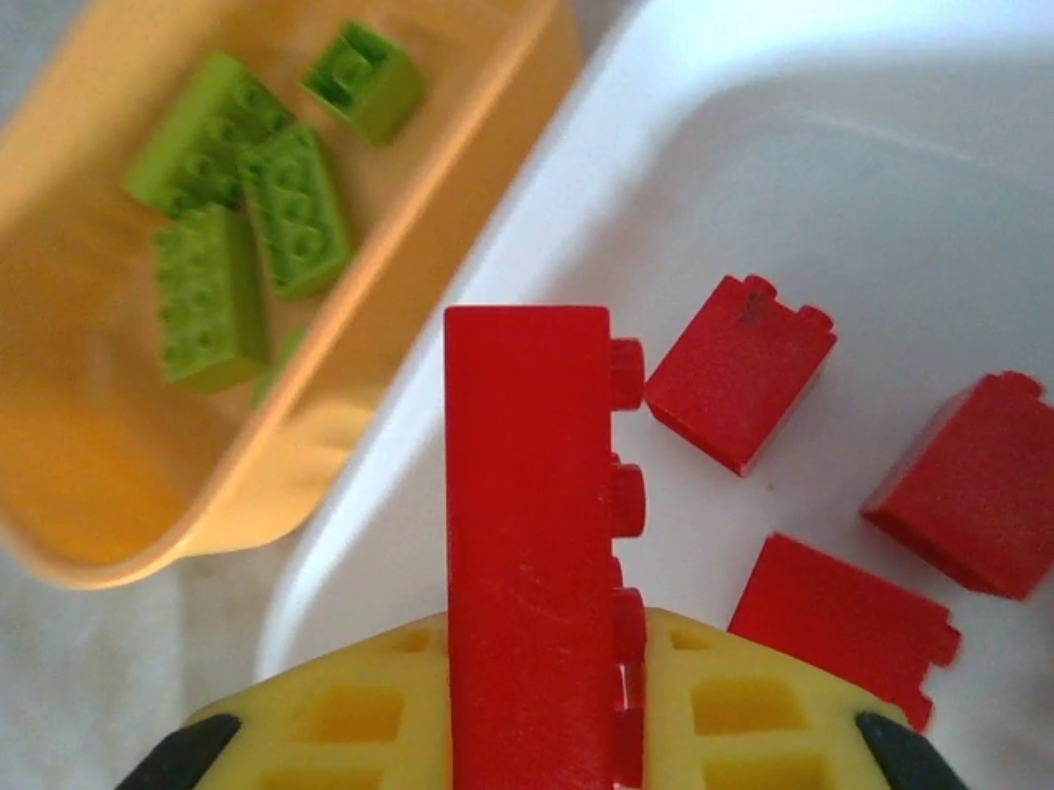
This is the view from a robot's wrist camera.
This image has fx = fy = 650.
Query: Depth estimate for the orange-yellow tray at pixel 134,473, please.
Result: ~23.8 cm
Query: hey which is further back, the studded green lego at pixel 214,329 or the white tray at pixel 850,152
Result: the studded green lego
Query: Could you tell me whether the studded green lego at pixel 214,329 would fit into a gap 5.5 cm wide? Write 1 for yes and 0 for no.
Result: 1
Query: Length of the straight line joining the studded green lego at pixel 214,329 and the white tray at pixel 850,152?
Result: ~21.2 cm
